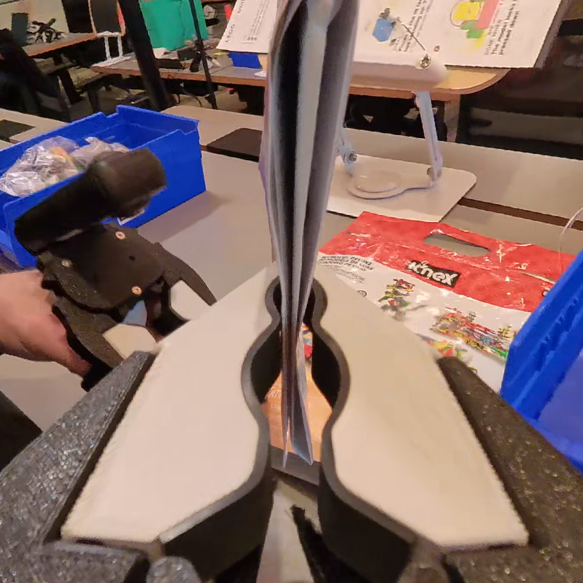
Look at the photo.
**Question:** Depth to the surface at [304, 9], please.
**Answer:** Looks like 7.9 centimeters.

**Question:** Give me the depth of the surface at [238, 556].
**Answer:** Roughly 7.4 centimeters from the viewpoint.

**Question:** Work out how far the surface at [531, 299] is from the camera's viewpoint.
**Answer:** I'd estimate 44.2 centimeters.

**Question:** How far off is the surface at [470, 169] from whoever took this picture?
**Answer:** Roughly 67.8 centimeters from the viewpoint.

